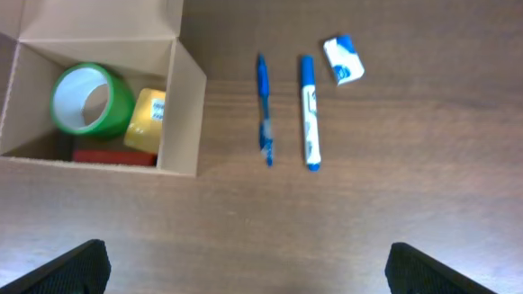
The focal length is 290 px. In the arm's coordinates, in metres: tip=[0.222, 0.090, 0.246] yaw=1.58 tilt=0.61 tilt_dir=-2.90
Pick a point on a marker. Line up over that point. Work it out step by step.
Marker: at (310, 112)
Spot straight below the gripper: (284, 212)
Gap right in the image ≈ 0.032 m
Gap up in the image ≈ 0.117 m
Image right, in the arm's axes = (cos(yaw), sin(yaw)) = (cos(1.58), sin(1.58)) = (-0.009, 1.000)
Image up, in the arm's axes = (-sin(yaw), cos(yaw)) = (-1.000, -0.009)
Move = gap right · image right + gap up · image up = 0.032 · (-0.009, 1.000) + 0.117 · (-1.000, -0.009) = (-0.117, 0.031) m
New position = tip + move = (0.222, 0.090) + (-0.117, 0.031) = (0.105, 0.121) m
Length of the move = √((-0.117)² + 0.031²) = 0.121 m
Already lined up (within 0.02 m)? 0.121 ≥ 0.02, so no
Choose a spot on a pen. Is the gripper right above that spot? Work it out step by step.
Pen: at (265, 108)
Spot straight below the gripper: (284, 212)
Gap right in the image ≈ -0.022 m
Gap up in the image ≈ 0.127 m
Image right, in the arm's axes = (cos(yaw), sin(yaw)) = (cos(1.58), sin(1.58)) = (-0.009, 1.000)
Image up, in the arm's axes = (-sin(yaw), cos(yaw)) = (-1.000, -0.009)
Move = gap right · image right + gap up · image up = -0.022 · (-0.009, 1.000) + 0.127 · (-1.000, -0.009) = (-0.127, -0.023) m
New position = tip + move = (0.222, 0.090) + (-0.127, -0.023) = (0.095, 0.067) m
Length of the move = √((-0.127)² + (-0.023)²) = 0.129 m
Lined up (within 0.02 m)? 0.129 ≥ 0.02, so no
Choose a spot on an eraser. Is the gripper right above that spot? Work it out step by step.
Eraser: at (344, 59)
Spot straight below the gripper: (284, 212)
Gap right in the image ≈ 0.075 m
Gap up in the image ≈ 0.180 m
Image right, in the arm's axes = (cos(yaw), sin(yaw)) = (cos(1.58), sin(1.58)) = (-0.009, 1.000)
Image up, in the arm's axes = (-sin(yaw), cos(yaw)) = (-1.000, -0.009)
Move = gap right · image right + gap up · image up = 0.075 · (-0.009, 1.000) + 0.180 · (-1.000, -0.009) = (-0.181, 0.073) m
New position = tip + move = (0.222, 0.090) + (-0.181, 0.073) = (0.041, 0.163) m
Length of the move = √((-0.181)² + 0.073²) = 0.195 m
Lined up (within 0.02 m)? 0.195 ≥ 0.02, so no
